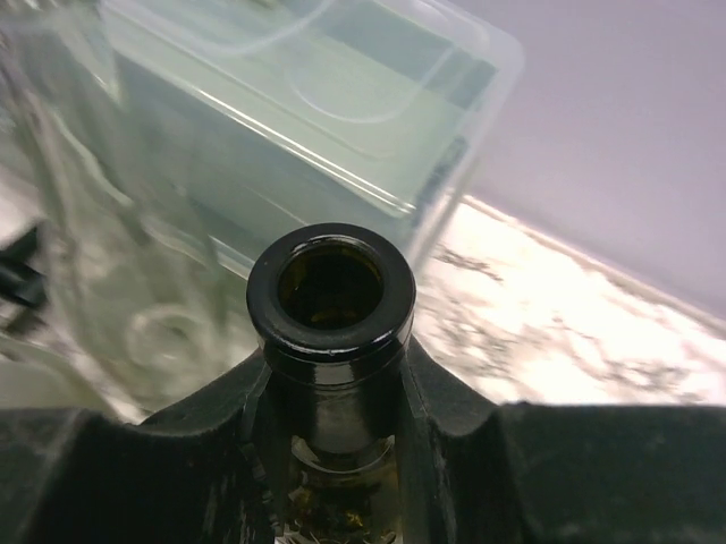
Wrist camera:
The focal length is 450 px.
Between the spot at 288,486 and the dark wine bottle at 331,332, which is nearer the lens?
The dark wine bottle at 331,332

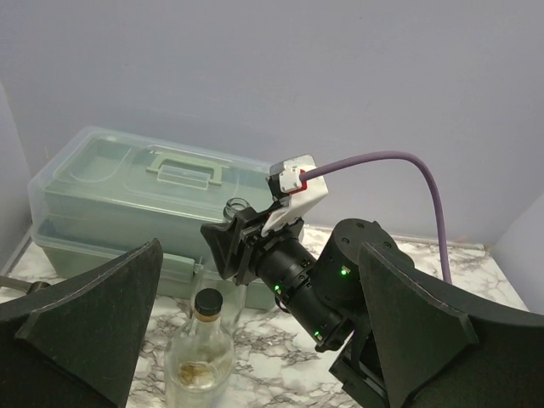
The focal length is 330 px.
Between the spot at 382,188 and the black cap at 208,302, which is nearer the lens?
The black cap at 208,302

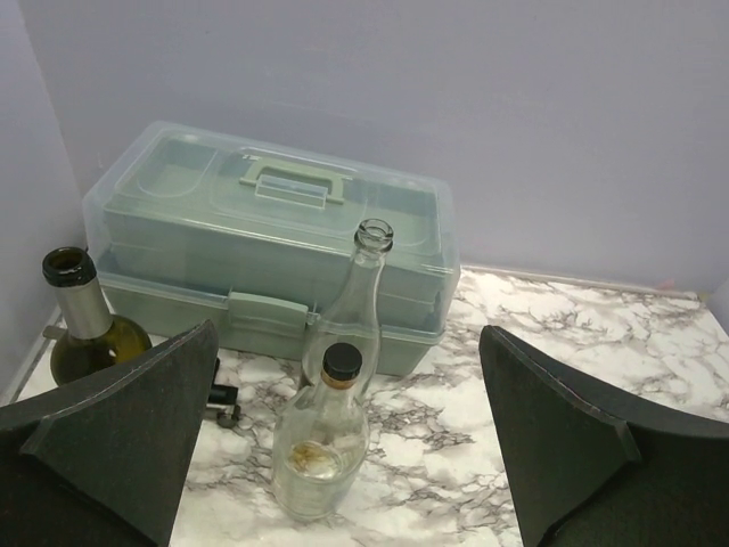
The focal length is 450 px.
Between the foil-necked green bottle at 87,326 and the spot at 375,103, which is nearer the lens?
The foil-necked green bottle at 87,326

